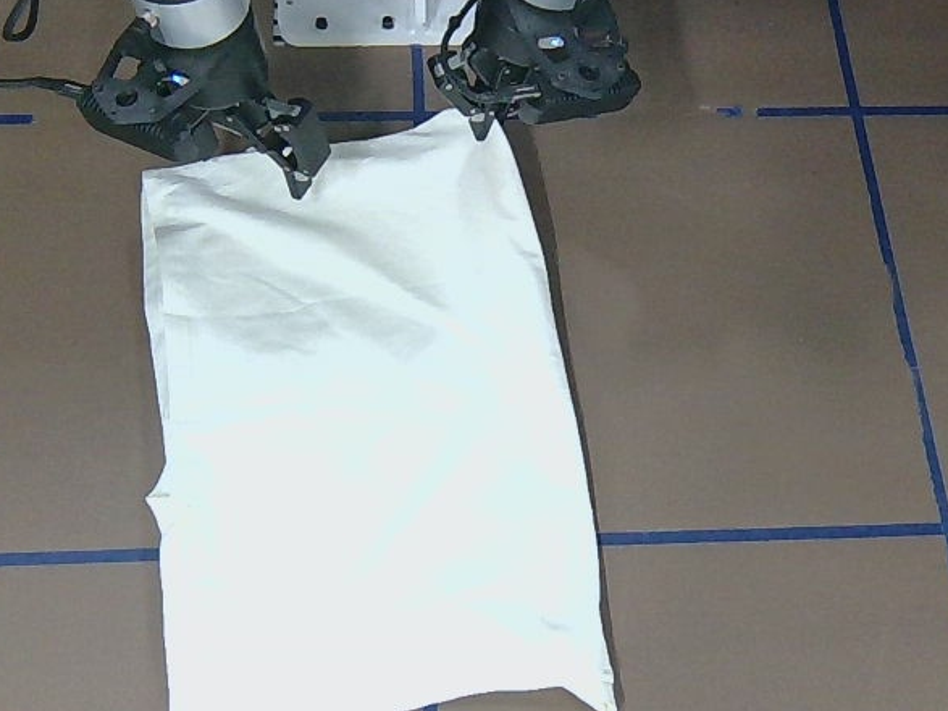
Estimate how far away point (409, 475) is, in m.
0.848
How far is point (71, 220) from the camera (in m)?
0.932
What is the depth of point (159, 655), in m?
0.790
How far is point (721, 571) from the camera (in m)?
0.838
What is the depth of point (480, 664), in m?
0.783
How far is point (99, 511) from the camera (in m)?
0.836
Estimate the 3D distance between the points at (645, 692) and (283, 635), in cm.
26.1
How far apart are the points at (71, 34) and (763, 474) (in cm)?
72.7
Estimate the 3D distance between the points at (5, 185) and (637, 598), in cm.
63.2
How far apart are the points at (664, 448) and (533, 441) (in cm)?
10.6
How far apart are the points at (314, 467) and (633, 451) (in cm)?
24.8
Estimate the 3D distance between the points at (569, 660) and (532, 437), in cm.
17.6
